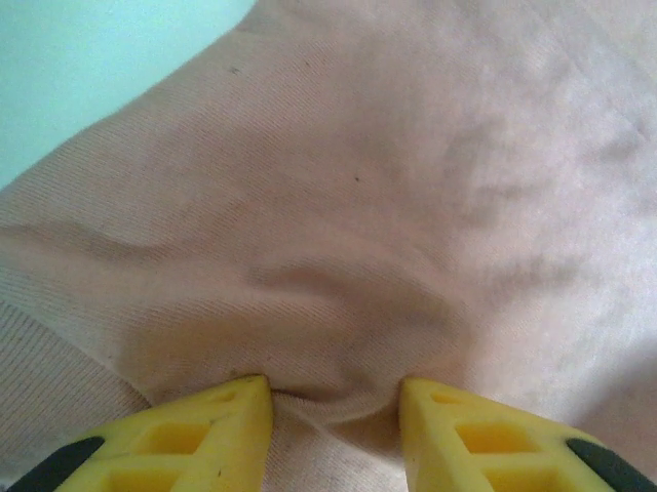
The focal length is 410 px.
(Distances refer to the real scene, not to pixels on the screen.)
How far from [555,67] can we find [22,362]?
147mm

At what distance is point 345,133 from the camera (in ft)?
0.330

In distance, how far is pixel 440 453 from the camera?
6.3 cm

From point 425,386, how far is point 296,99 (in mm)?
71

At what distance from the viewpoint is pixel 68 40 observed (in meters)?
0.091

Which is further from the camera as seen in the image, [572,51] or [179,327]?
[572,51]

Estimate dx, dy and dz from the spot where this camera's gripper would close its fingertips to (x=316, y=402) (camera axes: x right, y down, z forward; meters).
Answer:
(-0.004, 0.001, -0.001)

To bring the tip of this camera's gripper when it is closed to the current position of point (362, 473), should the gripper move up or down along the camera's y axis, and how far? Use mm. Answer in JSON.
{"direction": "down", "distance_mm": 20}

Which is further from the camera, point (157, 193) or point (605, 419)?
point (605, 419)

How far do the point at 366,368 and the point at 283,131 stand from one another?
0.193 ft

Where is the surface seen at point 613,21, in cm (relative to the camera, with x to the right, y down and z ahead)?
(8.0, -6.4, 11.3)

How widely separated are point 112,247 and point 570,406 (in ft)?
0.401

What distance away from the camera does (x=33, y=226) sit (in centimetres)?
8.5

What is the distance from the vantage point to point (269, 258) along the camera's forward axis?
94 mm

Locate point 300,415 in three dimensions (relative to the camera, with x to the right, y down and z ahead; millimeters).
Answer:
(-6, 38, 92)

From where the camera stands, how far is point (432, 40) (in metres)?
0.104

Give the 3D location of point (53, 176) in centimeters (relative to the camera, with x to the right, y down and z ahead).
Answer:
(-5.8, -1.5, 8.6)

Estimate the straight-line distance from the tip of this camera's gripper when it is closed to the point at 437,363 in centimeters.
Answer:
2.7

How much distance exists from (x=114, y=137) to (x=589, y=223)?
0.394ft

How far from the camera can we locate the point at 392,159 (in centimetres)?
10.2

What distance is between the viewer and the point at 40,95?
8.9 cm

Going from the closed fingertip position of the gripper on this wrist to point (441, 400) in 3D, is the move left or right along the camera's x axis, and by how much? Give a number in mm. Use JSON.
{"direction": "right", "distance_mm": 21}

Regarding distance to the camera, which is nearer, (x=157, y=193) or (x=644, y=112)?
(x=157, y=193)

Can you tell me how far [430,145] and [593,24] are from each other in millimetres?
61

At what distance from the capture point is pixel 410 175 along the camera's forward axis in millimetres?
102
